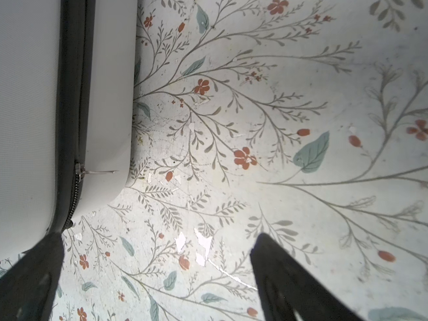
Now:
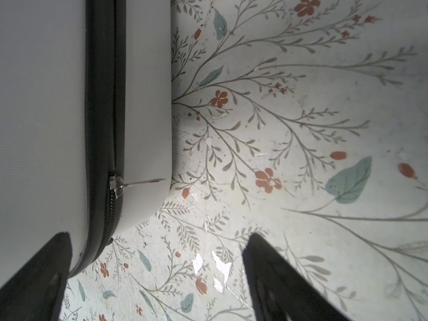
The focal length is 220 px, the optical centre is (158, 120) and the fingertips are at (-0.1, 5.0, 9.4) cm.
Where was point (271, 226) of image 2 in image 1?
[248, 199]
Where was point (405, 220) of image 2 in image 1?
[354, 182]
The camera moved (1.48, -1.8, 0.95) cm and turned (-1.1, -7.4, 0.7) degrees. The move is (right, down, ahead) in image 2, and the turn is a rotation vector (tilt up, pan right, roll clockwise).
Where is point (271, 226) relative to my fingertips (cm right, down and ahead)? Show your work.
Same point in image 1: (248, 199)
Lens distortion: small
Without the rotation = (248, 199) rotated by (1.1, 7.4, -0.7) degrees = (283, 198)
Disparity in y = 198 - 226 = -28 px
Pixels from centre = 198 - 120 = 78 px
Depth = (focal length * move down - pixels from centre * move ahead) / disparity = (220 * (-1.8) - 78 * 0.95) / (-28) = (-396 - 74.1) / (-28) = -470.1 / (-28) = 16.8 cm
Right of the camera ~ 8.7 cm
Down from the camera ~ 7.6 cm
From the fingertips = (right, down, depth) - fingertips = (8.7, 7.6, 16.8) - (-0.1, 5.0, 9.4) = (8.8, 2.6, 7.4) cm
Between the fingers? no
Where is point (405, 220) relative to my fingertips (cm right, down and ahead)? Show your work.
Same point in image 1: (354, 182)
Lens distortion: small
Without the rotation = (354, 182) rotated by (1.1, 7.4, -0.7) degrees = (411, 183)
Disparity in y = 183 - 220 = -37 px
Pixels from centre = 183 - 120 = 63 px
Depth = (focal length * move down - pixels from centre * move ahead) / disparity = (220 * (-1.8) - 63 * 0.95) / (-37) = (-396 - 59.85) / (-37) = -455.85 / (-37) = 12.3 cm
Right of the camera ~ 13.9 cm
Down from the camera ~ 5.2 cm
From the fingertips = (right, down, depth) - fingertips = (13.9, 5.2, 12.3) - (-0.1, 5.0, 9.4) = (14.0, 0.2, 2.9) cm
Between the fingers? no
